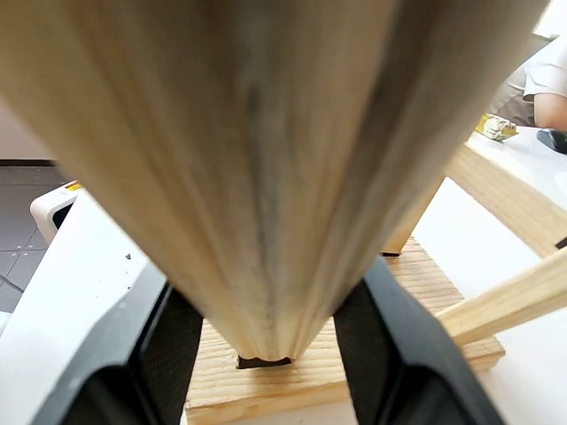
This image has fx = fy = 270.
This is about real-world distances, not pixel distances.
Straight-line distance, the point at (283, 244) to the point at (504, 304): 16.3 cm.
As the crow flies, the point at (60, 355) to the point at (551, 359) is 39.7 cm.
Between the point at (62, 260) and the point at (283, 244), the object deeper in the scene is the point at (62, 260).
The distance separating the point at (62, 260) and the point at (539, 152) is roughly 91.5 cm.
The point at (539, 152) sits 62.2 cm from the camera.
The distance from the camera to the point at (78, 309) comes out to 21.3 cm.
